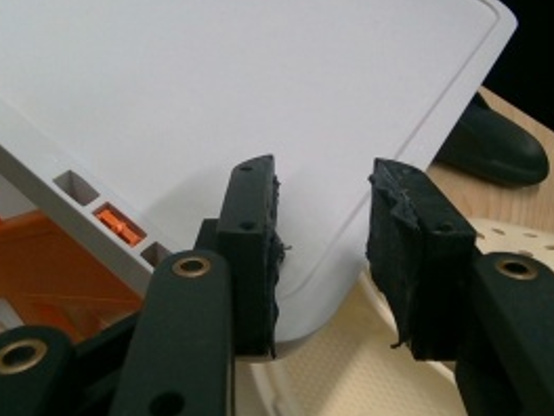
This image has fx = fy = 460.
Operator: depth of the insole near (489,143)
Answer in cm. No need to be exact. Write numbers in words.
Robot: forty-one centimetres
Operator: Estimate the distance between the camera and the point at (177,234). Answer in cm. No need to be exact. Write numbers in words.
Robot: ten centimetres
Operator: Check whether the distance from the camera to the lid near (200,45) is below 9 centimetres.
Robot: no
